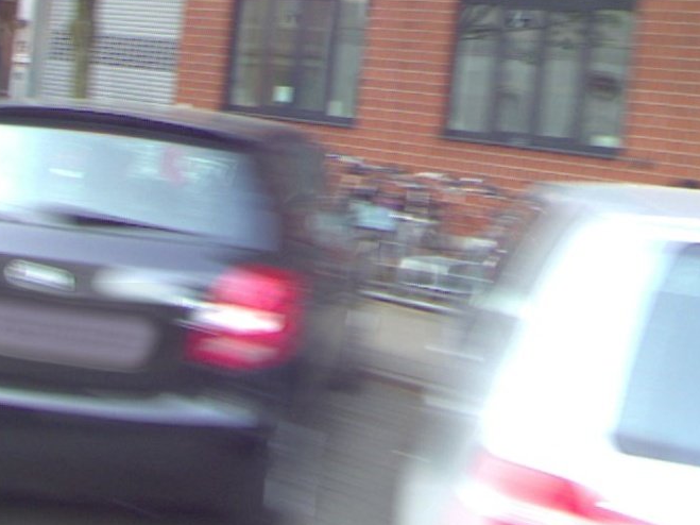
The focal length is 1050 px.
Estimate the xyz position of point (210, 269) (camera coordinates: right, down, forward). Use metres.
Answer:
(-0.43, 0.02, 3.30)

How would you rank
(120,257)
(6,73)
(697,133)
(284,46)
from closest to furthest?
(120,257) < (697,133) < (284,46) < (6,73)

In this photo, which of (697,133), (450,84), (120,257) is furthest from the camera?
(450,84)

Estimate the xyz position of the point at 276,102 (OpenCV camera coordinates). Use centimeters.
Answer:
(-117, -247, 1677)

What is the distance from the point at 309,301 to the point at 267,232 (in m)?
0.39

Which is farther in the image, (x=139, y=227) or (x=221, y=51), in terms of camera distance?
(x=221, y=51)

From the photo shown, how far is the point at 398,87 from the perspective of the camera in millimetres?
13245

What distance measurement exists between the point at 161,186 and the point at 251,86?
39.0 feet

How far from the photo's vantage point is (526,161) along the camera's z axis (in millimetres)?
12300

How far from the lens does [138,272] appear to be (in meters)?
3.32

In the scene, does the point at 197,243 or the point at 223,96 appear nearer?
the point at 197,243

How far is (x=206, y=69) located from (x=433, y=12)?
3752mm

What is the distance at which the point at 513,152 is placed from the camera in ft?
40.6

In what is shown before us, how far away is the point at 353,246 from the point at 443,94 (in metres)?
7.99

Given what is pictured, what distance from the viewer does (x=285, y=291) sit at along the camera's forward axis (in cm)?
354

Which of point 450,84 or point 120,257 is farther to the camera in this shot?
point 450,84

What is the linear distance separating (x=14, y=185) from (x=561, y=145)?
9410 mm

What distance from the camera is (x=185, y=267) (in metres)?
3.35

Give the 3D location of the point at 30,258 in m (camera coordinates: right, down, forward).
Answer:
(-0.99, -0.01, 3.34)

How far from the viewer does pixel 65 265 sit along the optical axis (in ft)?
10.9

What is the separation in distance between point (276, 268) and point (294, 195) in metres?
0.58

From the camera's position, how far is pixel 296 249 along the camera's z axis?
153 inches

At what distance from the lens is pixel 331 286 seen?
4406 millimetres
